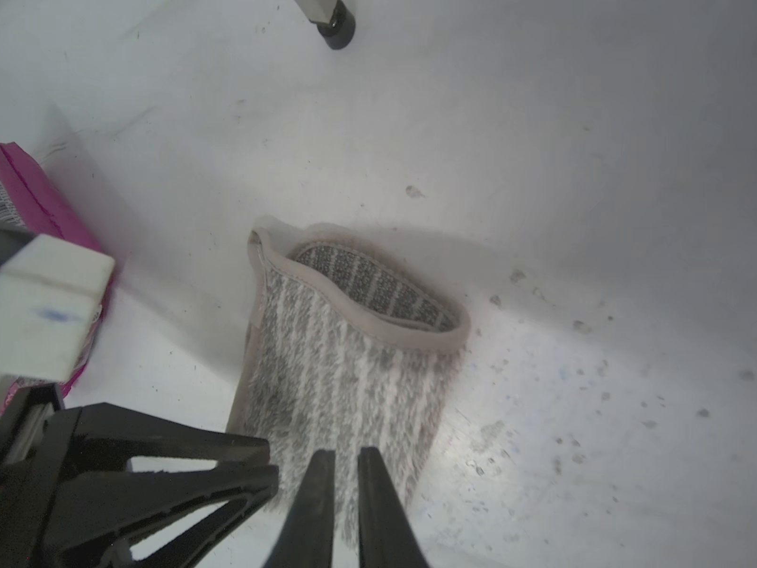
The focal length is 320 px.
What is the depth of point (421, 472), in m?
0.17
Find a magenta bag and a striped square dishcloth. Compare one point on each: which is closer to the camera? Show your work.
Magenta bag: pixel (22, 181), depth ≈ 22.1 cm
Striped square dishcloth: pixel (347, 363), depth ≈ 16.1 cm
Comparison: 16.1 < 22.1
Closer: striped square dishcloth
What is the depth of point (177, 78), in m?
0.20
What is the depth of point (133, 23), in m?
0.21
